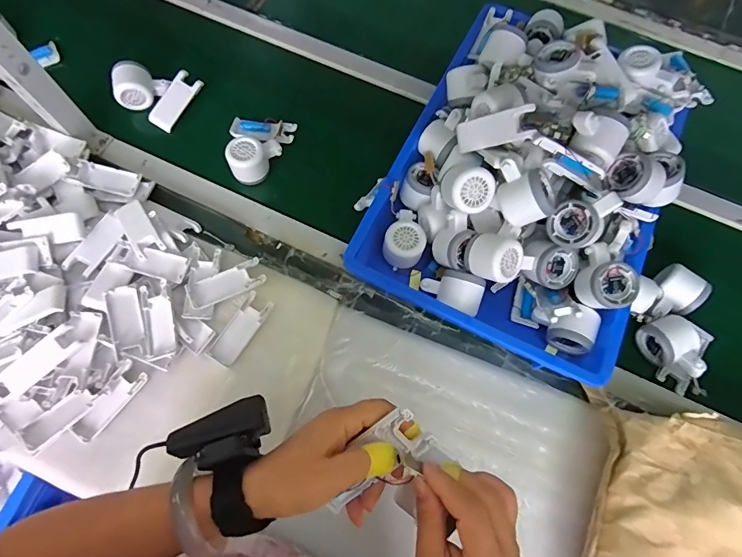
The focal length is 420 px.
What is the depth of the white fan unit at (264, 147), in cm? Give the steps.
Endpoints: (229, 130), (296, 130)
True size ≈ 10.7 cm
Apparent size = 296 − 229 = 67 px
Depth = focal length × true size ÷ apparent size = 420 × 10.7 ÷ 67 = 67.1 cm
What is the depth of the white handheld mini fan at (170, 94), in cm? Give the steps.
Endpoints: (113, 65), (186, 108)
True size ≈ 14.0 cm
Apparent size = √((186 − 113)² + (108 − 65)²) = 85 px
Depth = focal length × true size ÷ apparent size = 420 × 14.0 ÷ 85 = 69.2 cm
